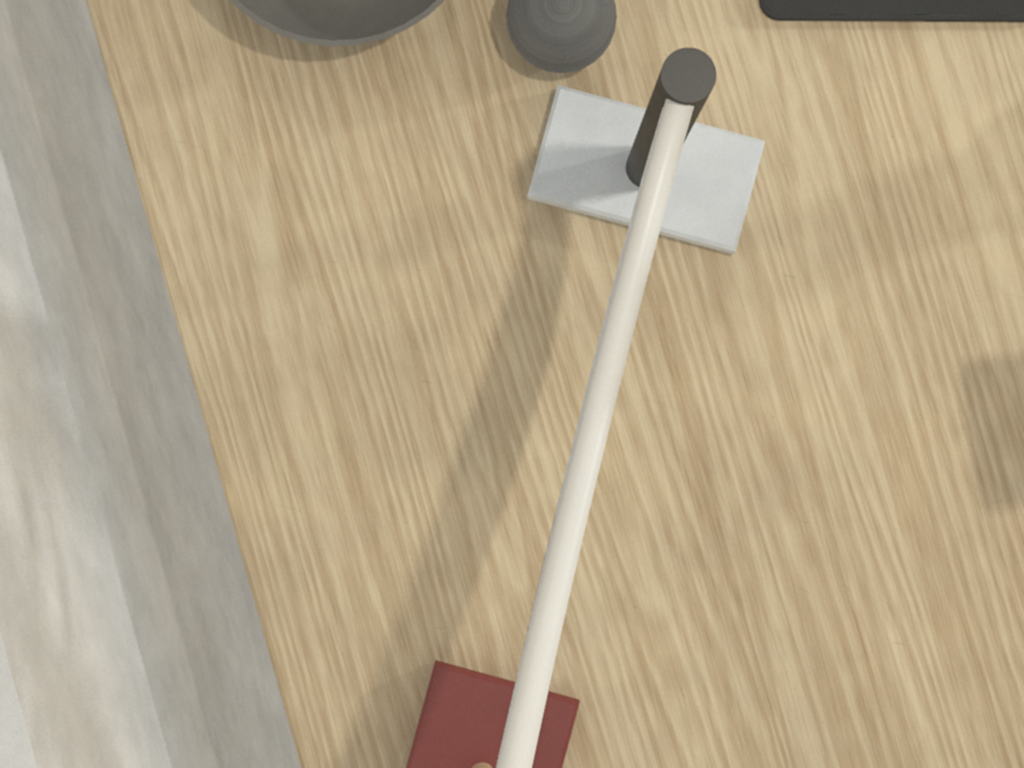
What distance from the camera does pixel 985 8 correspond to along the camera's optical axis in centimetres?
92.0

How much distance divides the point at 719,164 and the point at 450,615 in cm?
27.3

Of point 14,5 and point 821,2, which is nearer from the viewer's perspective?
point 821,2

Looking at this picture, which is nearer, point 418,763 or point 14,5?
point 418,763

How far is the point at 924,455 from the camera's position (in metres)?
0.918

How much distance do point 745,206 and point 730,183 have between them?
0.56 inches

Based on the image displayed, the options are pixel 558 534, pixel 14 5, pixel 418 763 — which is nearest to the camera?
pixel 558 534

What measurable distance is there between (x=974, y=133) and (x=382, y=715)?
43.5cm

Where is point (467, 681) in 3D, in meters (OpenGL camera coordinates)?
(-0.023, -0.152, -0.897)

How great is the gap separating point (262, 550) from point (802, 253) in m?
0.323

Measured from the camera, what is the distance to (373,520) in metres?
0.916

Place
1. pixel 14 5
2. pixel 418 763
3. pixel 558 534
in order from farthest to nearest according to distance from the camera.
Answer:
pixel 14 5, pixel 418 763, pixel 558 534

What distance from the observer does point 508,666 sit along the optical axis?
35.92 inches

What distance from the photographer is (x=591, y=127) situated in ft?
2.987

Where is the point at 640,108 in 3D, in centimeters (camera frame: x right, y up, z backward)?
(6.7, 14.3, -91.2)

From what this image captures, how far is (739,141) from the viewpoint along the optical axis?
35.84 inches

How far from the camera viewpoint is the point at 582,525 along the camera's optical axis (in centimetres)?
65.3

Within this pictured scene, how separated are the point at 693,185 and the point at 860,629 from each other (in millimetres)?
246

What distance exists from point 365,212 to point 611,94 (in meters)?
0.144

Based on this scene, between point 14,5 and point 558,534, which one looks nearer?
point 558,534

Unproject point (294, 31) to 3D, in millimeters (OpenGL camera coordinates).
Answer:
(-110, 179, -890)

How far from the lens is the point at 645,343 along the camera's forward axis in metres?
0.920

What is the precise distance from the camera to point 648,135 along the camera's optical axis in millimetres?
786
